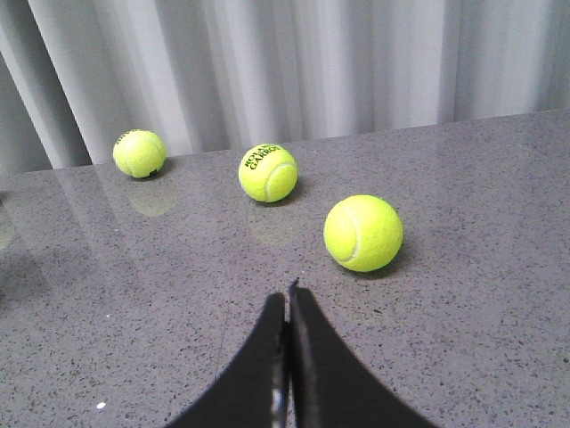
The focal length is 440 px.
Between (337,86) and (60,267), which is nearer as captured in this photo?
(60,267)

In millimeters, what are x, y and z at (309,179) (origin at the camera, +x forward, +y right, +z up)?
(553, 35, 30)

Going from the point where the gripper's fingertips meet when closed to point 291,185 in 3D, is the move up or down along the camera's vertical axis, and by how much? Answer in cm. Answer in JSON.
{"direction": "up", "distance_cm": 5.3}

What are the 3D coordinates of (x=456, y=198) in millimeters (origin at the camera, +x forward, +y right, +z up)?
(473, 187, 6)

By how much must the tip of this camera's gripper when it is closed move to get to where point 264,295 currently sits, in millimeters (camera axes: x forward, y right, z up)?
(267, -19, -48)

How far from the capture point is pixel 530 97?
64.6 centimetres

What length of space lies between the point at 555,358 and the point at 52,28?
0.673 meters

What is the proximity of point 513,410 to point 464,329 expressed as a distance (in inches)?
2.57

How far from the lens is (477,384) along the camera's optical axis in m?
0.286

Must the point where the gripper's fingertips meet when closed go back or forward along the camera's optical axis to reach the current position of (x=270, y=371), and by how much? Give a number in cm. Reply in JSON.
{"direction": "back", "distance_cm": 4.0}

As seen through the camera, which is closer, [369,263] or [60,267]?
[369,263]

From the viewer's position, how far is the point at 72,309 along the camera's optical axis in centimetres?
40.3

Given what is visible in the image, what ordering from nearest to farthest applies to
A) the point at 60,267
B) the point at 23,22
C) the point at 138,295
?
1. the point at 138,295
2. the point at 60,267
3. the point at 23,22

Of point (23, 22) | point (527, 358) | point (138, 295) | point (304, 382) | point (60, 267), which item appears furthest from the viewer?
point (23, 22)

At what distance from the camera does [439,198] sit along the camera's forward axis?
47.7 centimetres

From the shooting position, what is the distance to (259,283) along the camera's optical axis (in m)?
0.398

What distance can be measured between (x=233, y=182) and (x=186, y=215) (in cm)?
8.7

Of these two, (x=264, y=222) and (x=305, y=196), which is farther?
(x=305, y=196)

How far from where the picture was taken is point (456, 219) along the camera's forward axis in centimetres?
44.0

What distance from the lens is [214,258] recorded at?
440mm

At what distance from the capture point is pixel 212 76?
65.4 cm

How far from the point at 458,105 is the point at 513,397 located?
49.7cm

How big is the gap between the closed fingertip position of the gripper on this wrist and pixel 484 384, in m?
0.228

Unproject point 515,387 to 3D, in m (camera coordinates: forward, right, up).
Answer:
(0.282, 0.148, -0.117)

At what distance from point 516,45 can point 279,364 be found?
675 millimetres

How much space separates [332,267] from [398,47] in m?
0.373

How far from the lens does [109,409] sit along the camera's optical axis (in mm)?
308
